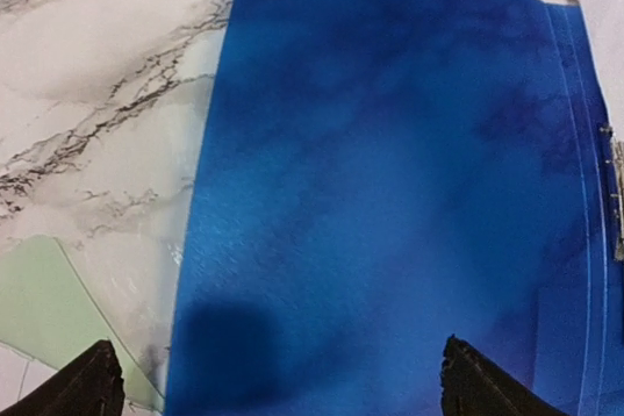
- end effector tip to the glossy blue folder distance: 0.118 m
